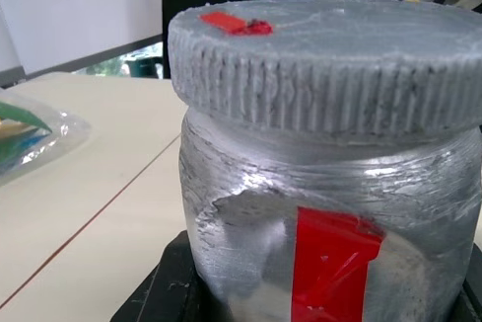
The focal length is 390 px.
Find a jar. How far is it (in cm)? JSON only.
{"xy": [330, 159], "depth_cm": 5.2}
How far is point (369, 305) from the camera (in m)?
0.059
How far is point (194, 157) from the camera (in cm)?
6.1
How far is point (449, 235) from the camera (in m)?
0.058
